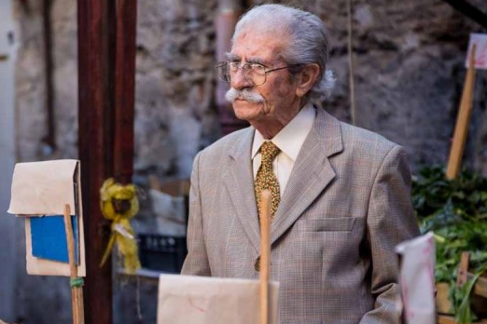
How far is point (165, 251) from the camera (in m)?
6.889
